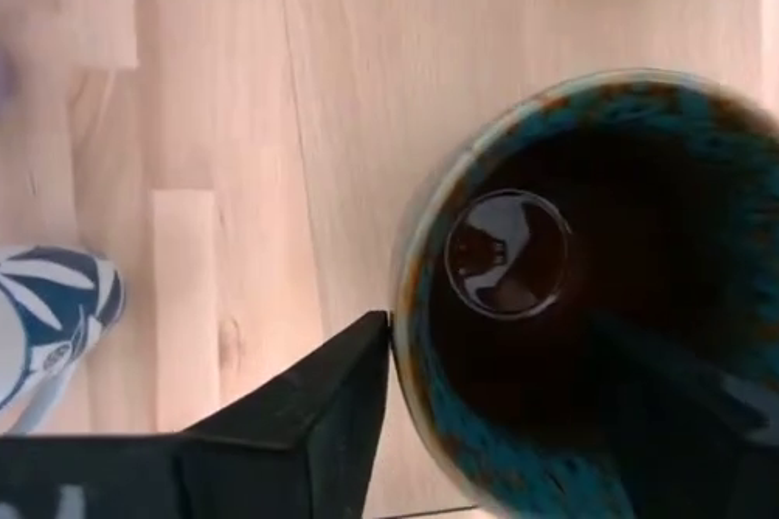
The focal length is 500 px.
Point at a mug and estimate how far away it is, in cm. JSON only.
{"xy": [38, 296], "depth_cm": 25.3}
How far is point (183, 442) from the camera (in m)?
0.036
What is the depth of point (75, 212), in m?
0.335
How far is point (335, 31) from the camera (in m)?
0.198
